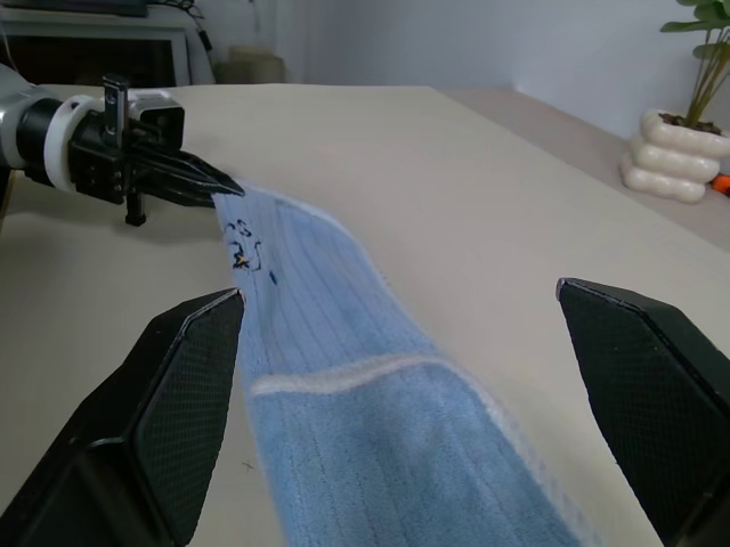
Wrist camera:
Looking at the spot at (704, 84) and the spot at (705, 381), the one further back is the spot at (704, 84).
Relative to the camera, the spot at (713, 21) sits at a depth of 0.451 m.
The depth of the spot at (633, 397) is 0.075 m.
